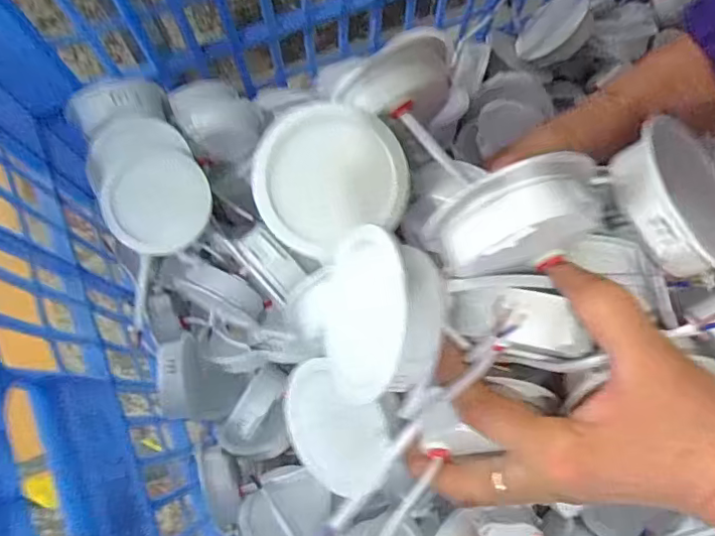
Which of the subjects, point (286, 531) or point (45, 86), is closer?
point (45, 86)

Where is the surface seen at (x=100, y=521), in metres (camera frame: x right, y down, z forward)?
(-0.135, 0.133, 0.296)

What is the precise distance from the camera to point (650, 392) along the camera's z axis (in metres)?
0.213

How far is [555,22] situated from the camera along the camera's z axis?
0.512 metres

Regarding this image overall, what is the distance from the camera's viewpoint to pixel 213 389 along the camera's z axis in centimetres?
50.2

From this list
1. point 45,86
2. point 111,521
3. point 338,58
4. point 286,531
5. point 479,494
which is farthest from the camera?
point 338,58

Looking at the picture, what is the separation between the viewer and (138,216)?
386mm

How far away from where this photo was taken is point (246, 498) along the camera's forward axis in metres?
0.456

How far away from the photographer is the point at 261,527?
438 millimetres

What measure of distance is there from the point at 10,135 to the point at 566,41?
0.441 metres

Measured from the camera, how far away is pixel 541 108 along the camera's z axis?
1.500 feet

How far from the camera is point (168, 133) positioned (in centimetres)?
40.5

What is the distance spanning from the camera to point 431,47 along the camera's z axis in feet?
0.926

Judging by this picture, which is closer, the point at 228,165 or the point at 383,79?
the point at 383,79

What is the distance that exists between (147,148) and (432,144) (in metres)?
0.216

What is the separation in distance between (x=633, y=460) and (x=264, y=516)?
12.18 inches

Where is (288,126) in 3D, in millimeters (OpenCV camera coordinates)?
(-32, -66, 264)

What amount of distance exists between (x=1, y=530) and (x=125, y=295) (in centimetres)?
27.3

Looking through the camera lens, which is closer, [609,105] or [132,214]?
[609,105]

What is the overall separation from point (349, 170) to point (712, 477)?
0.632 feet

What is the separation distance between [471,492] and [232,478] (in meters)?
0.268

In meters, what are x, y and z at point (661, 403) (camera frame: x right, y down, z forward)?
(0.114, 0.051, 0.213)

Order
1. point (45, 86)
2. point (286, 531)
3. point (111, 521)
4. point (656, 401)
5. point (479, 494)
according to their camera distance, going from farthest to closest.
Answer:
1. point (286, 531)
2. point (45, 86)
3. point (111, 521)
4. point (479, 494)
5. point (656, 401)
